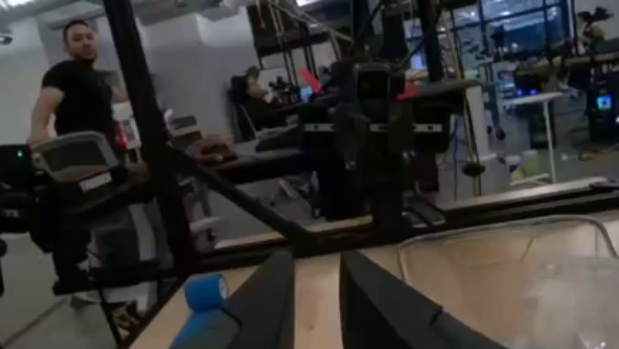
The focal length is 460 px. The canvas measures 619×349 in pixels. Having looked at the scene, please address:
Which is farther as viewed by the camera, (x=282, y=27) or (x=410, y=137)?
(x=282, y=27)

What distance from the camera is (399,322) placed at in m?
0.071

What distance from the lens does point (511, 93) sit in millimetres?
4767

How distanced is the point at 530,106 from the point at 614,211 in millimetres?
4384

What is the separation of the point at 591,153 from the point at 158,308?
14.625 feet

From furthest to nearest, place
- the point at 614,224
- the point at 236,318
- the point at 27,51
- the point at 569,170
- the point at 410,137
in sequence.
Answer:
the point at 27,51 > the point at 569,170 > the point at 614,224 > the point at 410,137 > the point at 236,318

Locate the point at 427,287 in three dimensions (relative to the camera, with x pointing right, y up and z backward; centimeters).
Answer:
(14.2, -13.8, -57.7)

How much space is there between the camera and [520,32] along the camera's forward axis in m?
5.065

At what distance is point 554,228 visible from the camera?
2.244 feet

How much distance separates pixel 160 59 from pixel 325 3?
1.876 m

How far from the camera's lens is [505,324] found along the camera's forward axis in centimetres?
46.7

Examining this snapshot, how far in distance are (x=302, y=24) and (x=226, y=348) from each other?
5197mm

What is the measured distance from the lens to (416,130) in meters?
0.609

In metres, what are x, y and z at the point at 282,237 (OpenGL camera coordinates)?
(-0.051, -0.115, -0.843)

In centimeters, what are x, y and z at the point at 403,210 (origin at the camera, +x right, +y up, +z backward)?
(14.9, -5.8, -76.5)

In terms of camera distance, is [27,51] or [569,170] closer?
[569,170]

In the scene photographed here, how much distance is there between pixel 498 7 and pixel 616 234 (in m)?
5.071

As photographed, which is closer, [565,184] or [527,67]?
[565,184]

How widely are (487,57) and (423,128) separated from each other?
4995 millimetres

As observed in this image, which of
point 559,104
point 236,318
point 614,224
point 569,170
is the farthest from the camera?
point 559,104

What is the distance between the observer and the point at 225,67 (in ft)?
16.511

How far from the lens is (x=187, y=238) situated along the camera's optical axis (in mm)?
796

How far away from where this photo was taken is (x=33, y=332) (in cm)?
273.4
